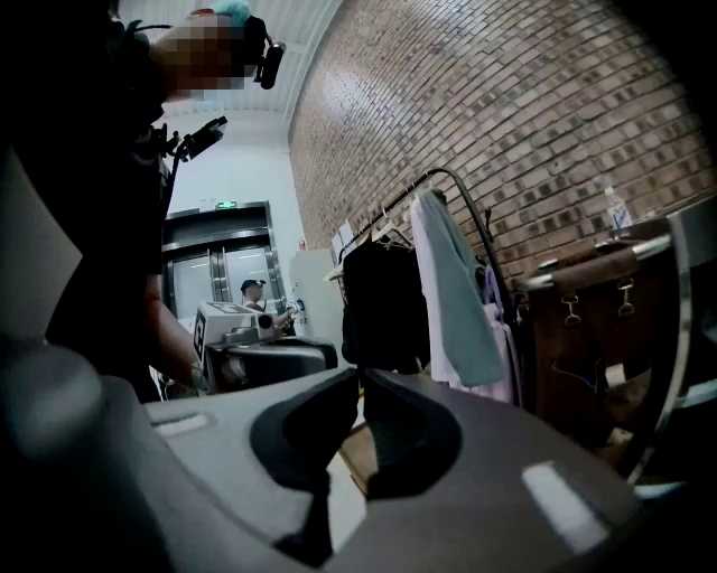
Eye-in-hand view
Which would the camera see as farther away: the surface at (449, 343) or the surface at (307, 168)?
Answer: the surface at (307, 168)
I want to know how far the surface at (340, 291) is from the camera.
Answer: 1963 mm
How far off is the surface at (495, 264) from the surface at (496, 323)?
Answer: 185 mm
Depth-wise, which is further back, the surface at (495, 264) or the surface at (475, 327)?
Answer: the surface at (495, 264)
